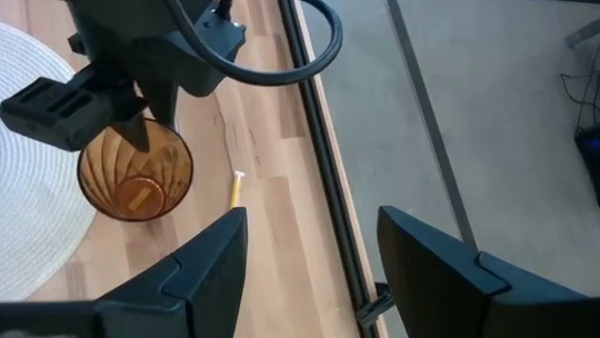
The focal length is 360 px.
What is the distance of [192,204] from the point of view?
45.6 centimetres

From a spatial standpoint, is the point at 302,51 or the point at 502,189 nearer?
the point at 302,51

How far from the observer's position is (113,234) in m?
0.412

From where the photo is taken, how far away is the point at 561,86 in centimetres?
234.4

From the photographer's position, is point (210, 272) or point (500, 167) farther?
point (500, 167)

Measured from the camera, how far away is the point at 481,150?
75.97 inches

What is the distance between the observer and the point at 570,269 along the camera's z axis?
1945 mm

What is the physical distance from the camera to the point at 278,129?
0.530 metres

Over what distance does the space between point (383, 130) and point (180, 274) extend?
5.592 ft

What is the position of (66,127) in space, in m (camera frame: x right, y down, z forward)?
(-0.132, -0.024, 0.199)

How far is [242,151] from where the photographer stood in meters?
0.501

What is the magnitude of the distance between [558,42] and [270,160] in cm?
276.3

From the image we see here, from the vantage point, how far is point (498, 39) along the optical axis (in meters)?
2.235

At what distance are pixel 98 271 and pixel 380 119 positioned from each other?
1.494 meters

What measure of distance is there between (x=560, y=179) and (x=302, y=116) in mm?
2153

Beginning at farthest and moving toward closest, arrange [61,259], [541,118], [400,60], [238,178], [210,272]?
[541,118] > [400,60] > [238,178] > [61,259] > [210,272]

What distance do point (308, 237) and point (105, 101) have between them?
343 millimetres

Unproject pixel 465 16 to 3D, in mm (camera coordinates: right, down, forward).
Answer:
(984, -913, 2177)

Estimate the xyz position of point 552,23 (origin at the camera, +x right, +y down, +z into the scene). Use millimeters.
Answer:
(1719, -987, 2495)

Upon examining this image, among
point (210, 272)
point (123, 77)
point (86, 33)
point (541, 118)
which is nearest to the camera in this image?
point (210, 272)

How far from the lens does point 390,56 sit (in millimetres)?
1857

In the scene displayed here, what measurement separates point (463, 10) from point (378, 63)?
2.695 ft

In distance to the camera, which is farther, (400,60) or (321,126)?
(400,60)
